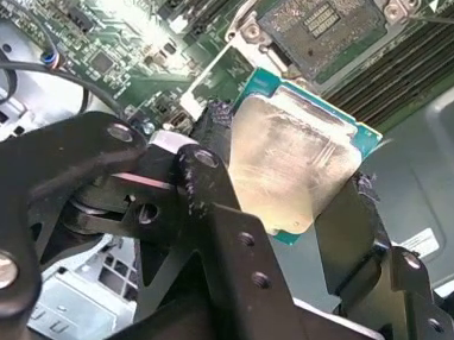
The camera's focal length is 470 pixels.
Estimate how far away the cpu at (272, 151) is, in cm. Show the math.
Real span ≈ 4.1 cm
Endpoints: (231, 126), (338, 191)
Apparent span = sqrt((338 - 231)^2 + (191 - 126)^2) = 125 px
Depth = focal length * real span / apparent span = 470 * 4.1 / 125 = 15.4 cm
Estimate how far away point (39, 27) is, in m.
0.29
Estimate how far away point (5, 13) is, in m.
0.28
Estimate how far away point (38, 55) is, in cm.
30.6
